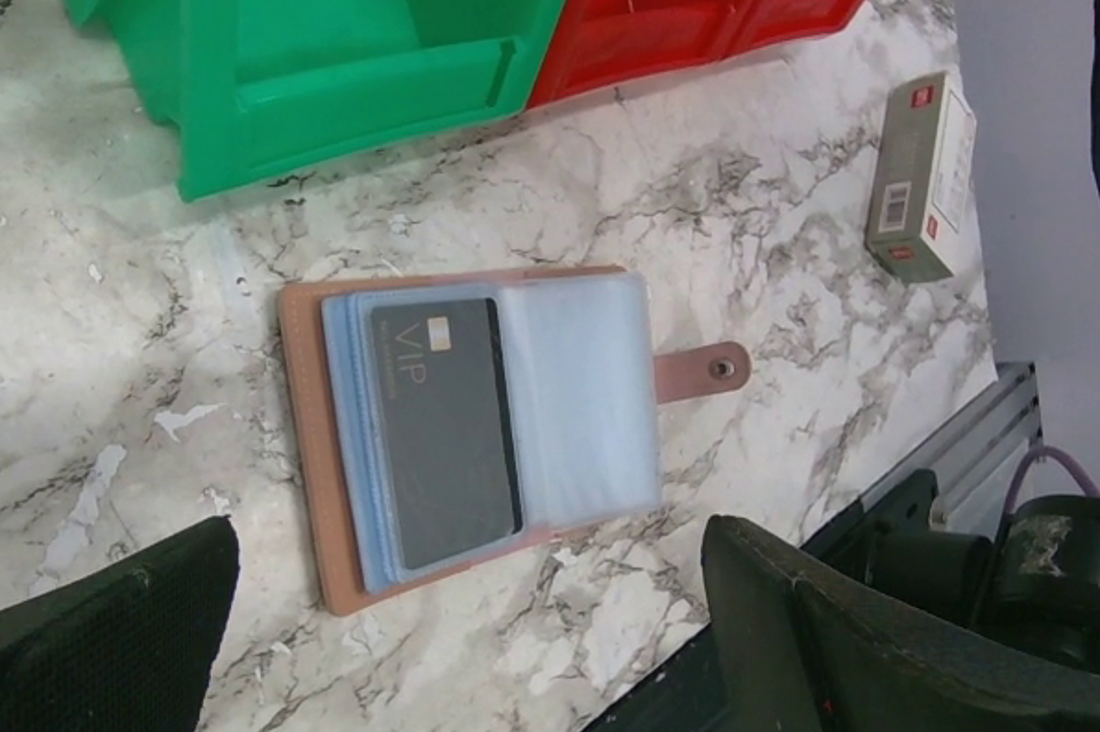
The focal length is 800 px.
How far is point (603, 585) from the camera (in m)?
0.34
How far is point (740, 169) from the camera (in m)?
0.40
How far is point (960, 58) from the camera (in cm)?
60.2
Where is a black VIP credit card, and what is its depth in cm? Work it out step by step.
Location: (433, 339)
Edges: (430, 303), (461, 550)
Size in the image = √((461 - 430)² + (550 - 303)²) = 249 px
True size ≈ 8.5 cm
Depth = focal length × true size / size in the image = 800 × 8.5 / 249 = 27.3 cm
